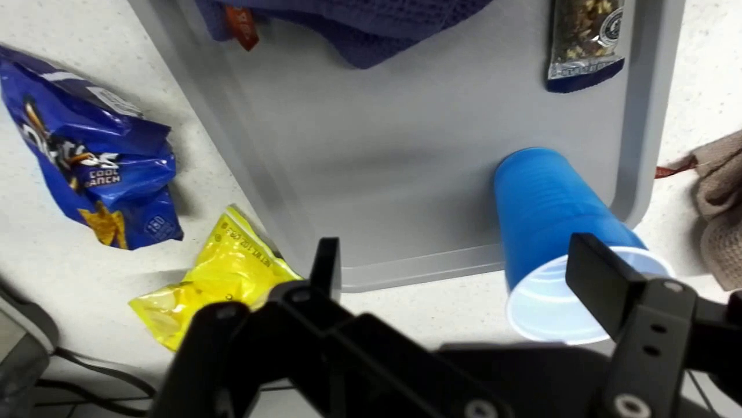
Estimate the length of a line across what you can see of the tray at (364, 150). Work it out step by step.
True size ≈ 31.5 cm
Opposite edges: (215, 145), (659, 145)
Size in the image = 659 - 215 = 444 px
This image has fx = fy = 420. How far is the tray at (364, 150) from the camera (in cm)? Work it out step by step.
Depth = focal length × true size / size in the image = 420 × 31.5 / 444 = 29.8 cm
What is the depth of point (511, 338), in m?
0.486
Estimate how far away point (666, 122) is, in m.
0.305
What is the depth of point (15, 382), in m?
0.433
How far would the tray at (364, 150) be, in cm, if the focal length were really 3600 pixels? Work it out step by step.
Depth = focal length × true size / size in the image = 3600 × 31.5 / 444 = 255.4 cm
